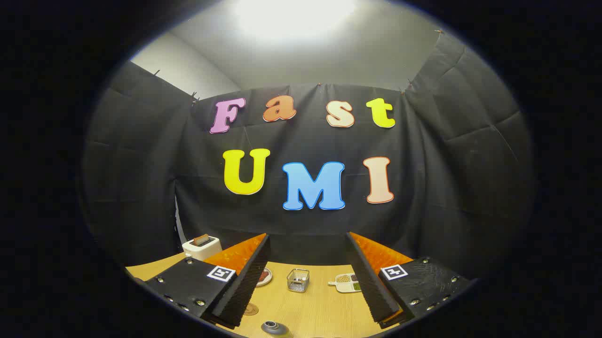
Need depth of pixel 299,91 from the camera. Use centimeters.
93.3 cm.
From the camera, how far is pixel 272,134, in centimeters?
88.8 cm.
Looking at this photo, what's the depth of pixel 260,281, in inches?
18.7 in.
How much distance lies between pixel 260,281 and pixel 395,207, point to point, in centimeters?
82.0 cm.
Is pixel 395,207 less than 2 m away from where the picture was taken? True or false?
True.
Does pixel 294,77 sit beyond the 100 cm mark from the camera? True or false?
True.
